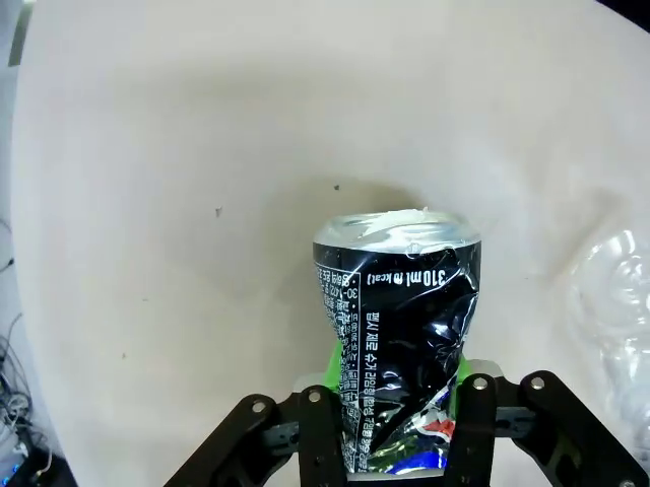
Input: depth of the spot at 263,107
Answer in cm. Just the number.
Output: 15
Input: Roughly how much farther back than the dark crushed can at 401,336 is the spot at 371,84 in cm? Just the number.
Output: 5
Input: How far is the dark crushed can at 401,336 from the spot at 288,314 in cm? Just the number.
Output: 8
